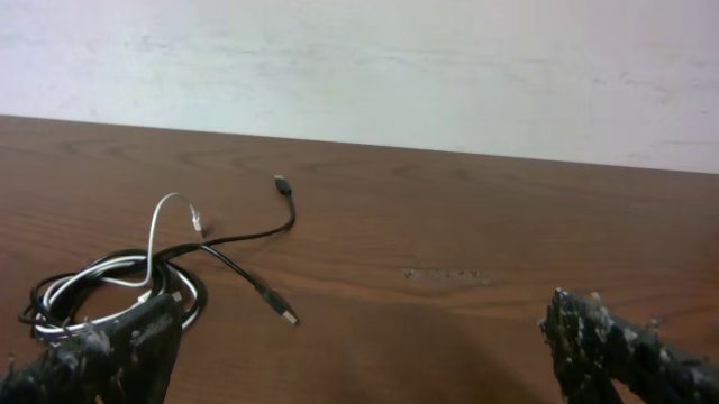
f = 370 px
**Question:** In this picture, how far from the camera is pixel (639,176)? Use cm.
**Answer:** Maybe 54.8 cm.

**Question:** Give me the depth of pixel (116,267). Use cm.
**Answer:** The camera is 32.0 cm from pixel (116,267).

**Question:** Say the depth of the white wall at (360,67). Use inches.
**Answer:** Depth: 21.8 in.

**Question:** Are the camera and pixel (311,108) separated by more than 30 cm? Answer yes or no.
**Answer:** yes

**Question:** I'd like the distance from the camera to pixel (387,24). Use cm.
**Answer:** Maybe 51.9 cm.

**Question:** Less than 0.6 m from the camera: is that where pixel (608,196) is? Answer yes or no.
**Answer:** yes

